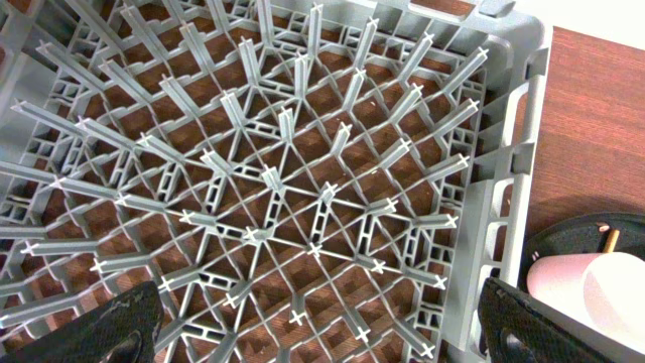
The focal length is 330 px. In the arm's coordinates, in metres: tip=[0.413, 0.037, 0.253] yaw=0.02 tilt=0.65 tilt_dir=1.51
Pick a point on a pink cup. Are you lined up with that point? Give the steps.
Pink cup: pixel (588, 283)
Where the gripper would land if it went straight down: (306, 260)
Offset right in the picture: about 0.243 m
Offset up in the picture: about -0.016 m
Picture right, in the arm's axes = (cos(yaw), sin(yaw)) = (cos(0.02), sin(0.02)) = (1.000, 0.020)
Picture up, in the arm's axes = (-sin(yaw), cos(yaw)) = (-0.020, 1.000)
Move = offset right * picture right + offset up * picture up = 0.243 * (1.000, 0.020) + (-0.016) * (-0.020, 1.000) = (0.243, -0.011) m
New position = tip + move = (0.413, 0.037) + (0.243, -0.011) = (0.656, 0.026) m
Distance to move = sqrt(0.243^2 + (-0.011)^2) = 0.243 m
Lined up (within 0.02 m)? 0.243 >= 0.02, so no
